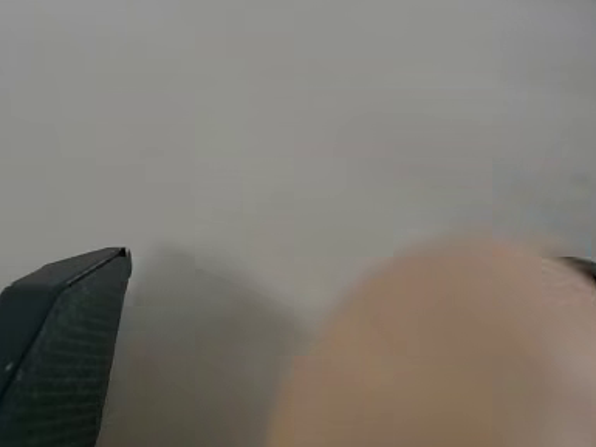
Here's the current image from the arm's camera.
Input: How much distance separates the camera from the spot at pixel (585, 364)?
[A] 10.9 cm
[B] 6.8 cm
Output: B
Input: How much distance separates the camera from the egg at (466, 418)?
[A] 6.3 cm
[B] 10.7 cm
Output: A
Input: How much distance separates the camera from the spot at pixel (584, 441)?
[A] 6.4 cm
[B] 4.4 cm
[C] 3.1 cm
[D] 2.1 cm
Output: A
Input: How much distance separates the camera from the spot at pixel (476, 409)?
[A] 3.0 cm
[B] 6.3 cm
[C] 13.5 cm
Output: B
